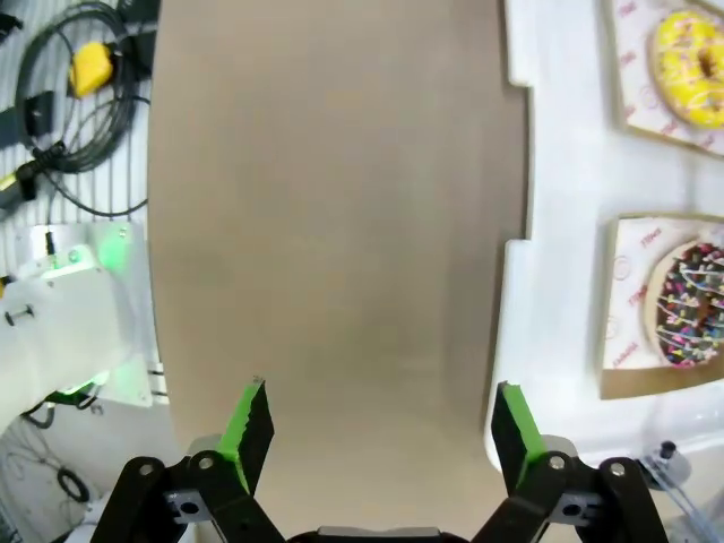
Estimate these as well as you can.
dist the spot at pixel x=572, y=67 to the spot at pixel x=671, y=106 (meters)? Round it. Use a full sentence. Going straight from the spot at pixel x=572, y=67 to the spot at pixel x=671, y=106 covers 0.08 meters.
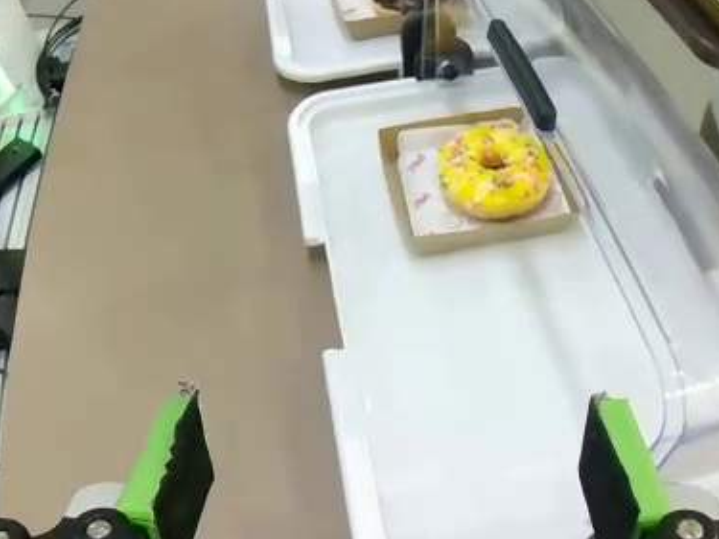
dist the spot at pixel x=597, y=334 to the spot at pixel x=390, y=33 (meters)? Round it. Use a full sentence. Going straight from the spot at pixel x=597, y=334 to the spot at pixel x=390, y=33 covers 0.40 meters.
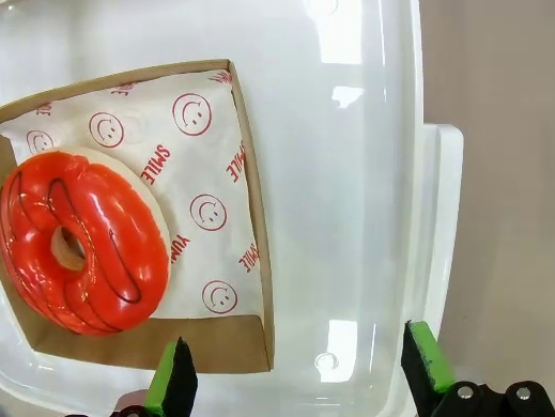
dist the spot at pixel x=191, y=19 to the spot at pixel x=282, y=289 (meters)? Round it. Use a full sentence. Going straight from the spot at pixel x=191, y=19 to the spot at pixel x=282, y=289 covers 0.13 meters.
